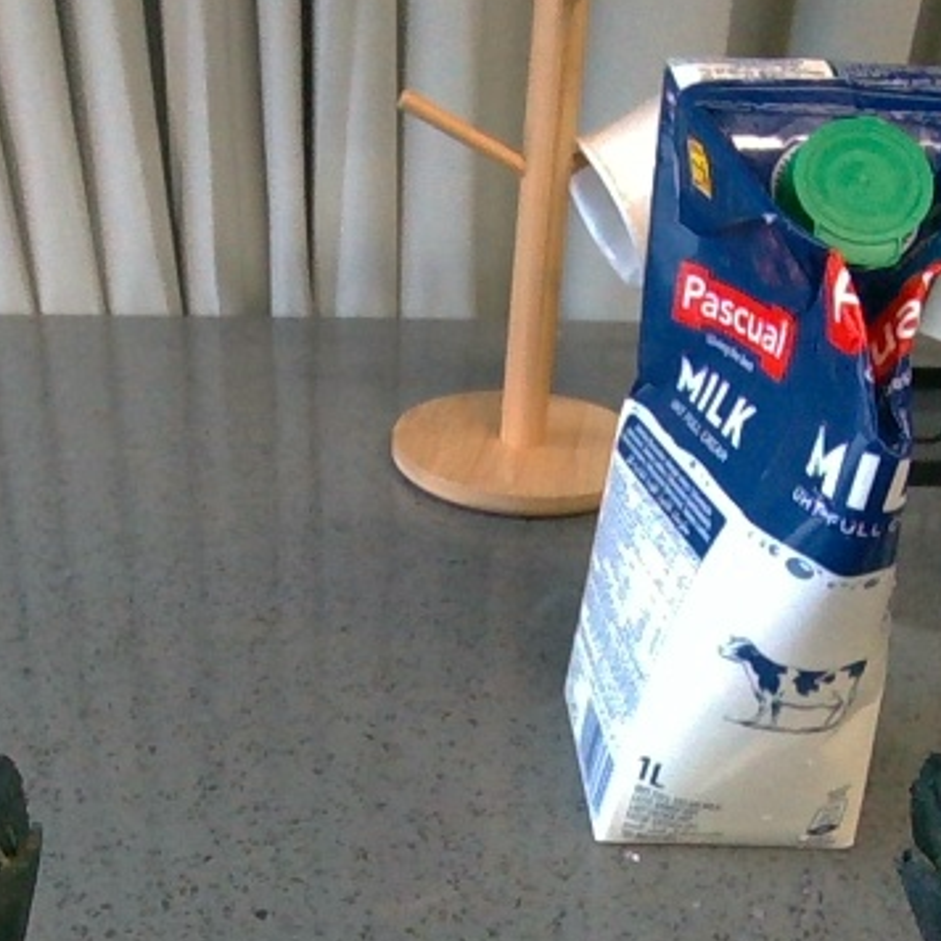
Does the hand's line of travel pass the green cap at a distance of 4.1 centimetres or less? Return a boolean.
False
Along the gripper's forward direction, how far do the fingertips have left to the green cap? [cm] Round it.
15 centimetres.
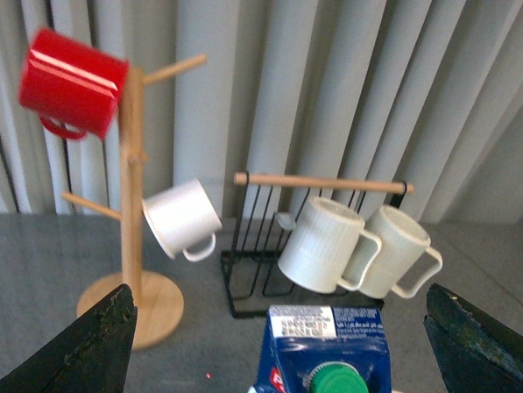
Along the gripper's forward direction, how far do the fingertips have left to the rack near 257,285? [cm] Round it.
32 centimetres.
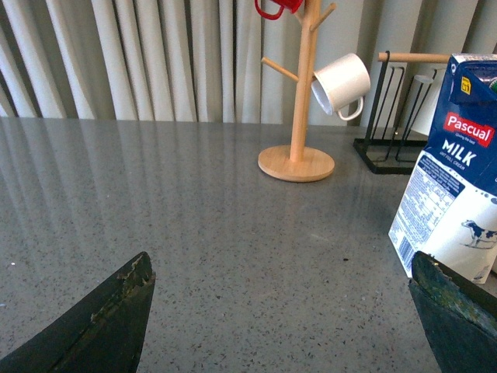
Along the gripper's forward direction, how far do the fingertips have left to the cup near 342,83? [cm] Round it.
38 centimetres.
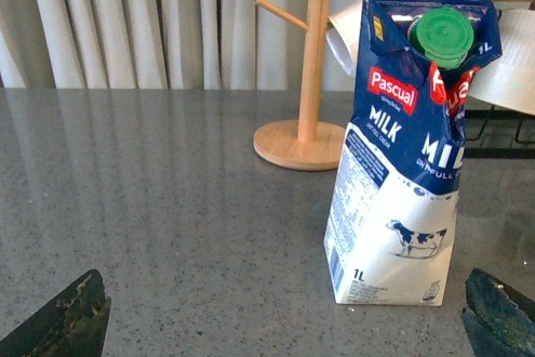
Along the gripper's forward direction, how far do the fingertips have left to the green cap? [cm] Round it.
16 centimetres.
